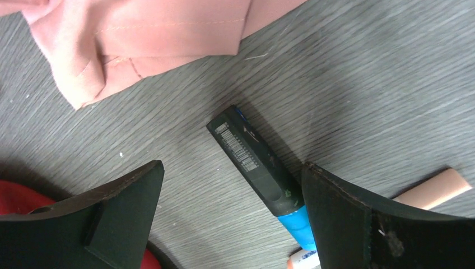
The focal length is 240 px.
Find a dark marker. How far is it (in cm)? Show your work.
Position in the image: (252, 159)
Edge pixels: (258, 196), (289, 172)
Size in pixels = √((289 - 258)² + (196 - 172)²) = 39 px
Actual size ≈ 2.3 cm
Depth = focal length · actual size / size in pixels = 240 · 2.3 / 39 = 14.2 cm
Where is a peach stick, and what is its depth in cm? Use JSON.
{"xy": [434, 189], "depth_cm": 12.6}
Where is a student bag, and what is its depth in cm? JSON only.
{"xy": [14, 199], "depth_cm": 19.8}
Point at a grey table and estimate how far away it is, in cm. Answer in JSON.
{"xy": [363, 83], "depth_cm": 12.2}
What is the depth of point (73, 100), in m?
0.167
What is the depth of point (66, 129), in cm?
19.6
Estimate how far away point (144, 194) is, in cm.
12.1
